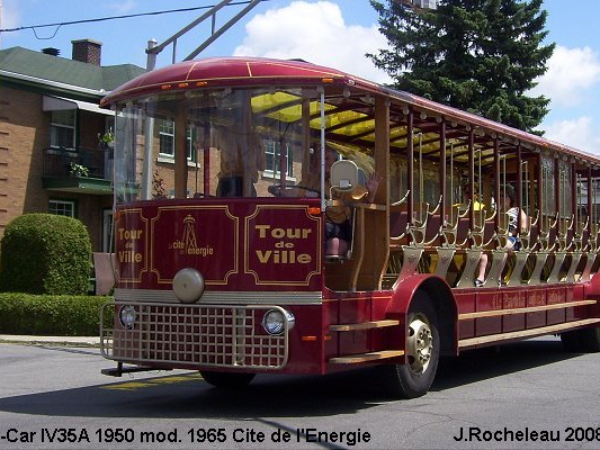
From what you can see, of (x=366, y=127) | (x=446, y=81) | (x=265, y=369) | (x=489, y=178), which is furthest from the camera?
(x=446, y=81)

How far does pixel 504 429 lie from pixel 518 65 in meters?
26.8

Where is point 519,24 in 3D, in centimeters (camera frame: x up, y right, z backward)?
(724, 791, -3311)

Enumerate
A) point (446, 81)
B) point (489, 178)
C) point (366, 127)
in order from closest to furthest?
point (366, 127) → point (489, 178) → point (446, 81)

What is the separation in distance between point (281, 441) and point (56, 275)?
16.4 m

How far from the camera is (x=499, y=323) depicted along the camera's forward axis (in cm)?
1179

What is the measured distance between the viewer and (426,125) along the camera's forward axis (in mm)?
10652

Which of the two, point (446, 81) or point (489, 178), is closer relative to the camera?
point (489, 178)

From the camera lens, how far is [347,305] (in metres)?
8.67

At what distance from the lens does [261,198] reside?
27.9ft

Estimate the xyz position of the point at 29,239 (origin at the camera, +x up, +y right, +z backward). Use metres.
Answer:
(-0.34, -6.59, -22.59)

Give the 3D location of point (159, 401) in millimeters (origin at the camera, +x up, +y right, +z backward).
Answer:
(-1813, -1448, -9506)

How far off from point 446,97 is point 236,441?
26851 millimetres

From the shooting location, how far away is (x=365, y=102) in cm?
944

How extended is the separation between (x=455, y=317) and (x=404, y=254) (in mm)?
966

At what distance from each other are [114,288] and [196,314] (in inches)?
58.0

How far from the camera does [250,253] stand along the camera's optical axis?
842cm

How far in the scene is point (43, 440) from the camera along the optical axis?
7.32m

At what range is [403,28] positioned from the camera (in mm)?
35011

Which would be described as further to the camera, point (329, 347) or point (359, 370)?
point (359, 370)

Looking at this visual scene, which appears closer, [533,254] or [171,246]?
[171,246]

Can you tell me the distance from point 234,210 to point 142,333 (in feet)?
5.01

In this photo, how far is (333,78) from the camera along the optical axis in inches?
336
